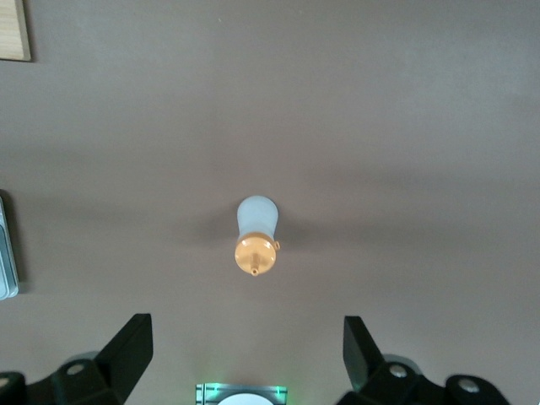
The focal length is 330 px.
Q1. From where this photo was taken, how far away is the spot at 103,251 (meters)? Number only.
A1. 0.587

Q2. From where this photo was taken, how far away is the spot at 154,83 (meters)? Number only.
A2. 0.500

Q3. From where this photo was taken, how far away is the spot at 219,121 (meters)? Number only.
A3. 0.521

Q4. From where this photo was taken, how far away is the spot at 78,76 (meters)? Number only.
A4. 0.494

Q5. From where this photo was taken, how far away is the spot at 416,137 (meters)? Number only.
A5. 0.537

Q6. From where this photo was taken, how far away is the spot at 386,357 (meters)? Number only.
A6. 0.682

